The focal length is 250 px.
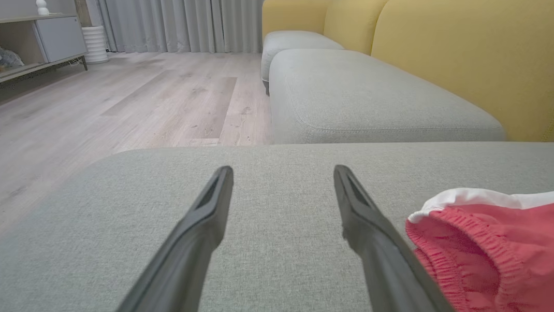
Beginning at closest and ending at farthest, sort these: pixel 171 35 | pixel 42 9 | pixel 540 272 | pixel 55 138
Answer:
pixel 540 272, pixel 55 138, pixel 42 9, pixel 171 35

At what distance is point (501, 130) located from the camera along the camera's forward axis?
2.024ft

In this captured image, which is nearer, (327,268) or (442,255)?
(442,255)

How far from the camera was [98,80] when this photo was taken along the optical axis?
84.27 inches

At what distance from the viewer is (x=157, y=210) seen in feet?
0.910

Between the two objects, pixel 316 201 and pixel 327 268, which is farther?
pixel 316 201

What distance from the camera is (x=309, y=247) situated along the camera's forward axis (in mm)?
228

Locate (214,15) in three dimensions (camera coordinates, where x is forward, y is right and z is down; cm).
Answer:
(324.1, -80.3, -181.3)

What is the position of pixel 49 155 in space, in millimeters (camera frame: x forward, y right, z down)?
(1091, -990, -1)

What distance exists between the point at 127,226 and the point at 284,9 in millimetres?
2865

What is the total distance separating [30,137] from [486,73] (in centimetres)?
192.9

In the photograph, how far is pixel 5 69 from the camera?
5.648 ft

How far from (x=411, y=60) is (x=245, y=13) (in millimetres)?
2775

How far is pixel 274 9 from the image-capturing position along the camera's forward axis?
2.647 m

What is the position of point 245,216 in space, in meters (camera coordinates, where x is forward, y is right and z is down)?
(0.264, -0.033, 0.063)

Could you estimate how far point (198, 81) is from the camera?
2159 mm

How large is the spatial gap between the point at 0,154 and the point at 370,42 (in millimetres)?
1997

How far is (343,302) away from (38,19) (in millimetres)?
2731

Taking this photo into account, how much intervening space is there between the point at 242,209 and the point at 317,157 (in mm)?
149

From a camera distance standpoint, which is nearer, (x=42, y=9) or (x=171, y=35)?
(x=42, y=9)

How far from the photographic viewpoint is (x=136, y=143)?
1193 millimetres

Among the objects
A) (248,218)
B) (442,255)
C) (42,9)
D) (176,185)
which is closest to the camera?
(442,255)

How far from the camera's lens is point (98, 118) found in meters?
1.448
